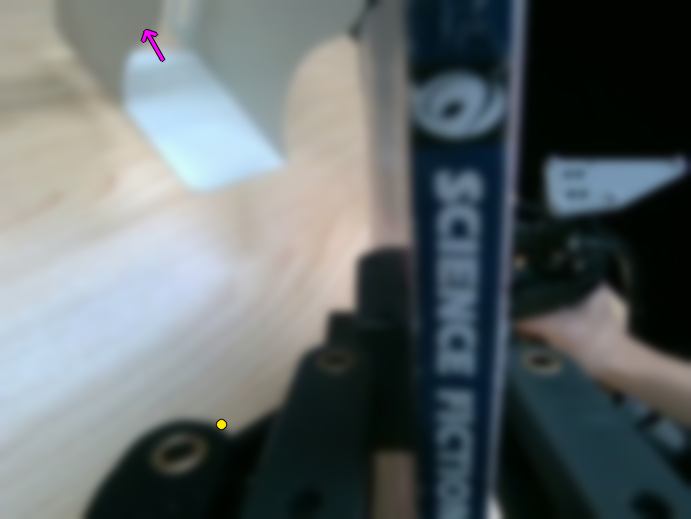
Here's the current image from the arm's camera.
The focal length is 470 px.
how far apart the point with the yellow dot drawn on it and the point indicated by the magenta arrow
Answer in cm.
20.9
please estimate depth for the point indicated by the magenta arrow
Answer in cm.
25.0
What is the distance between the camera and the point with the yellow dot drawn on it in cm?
24.1
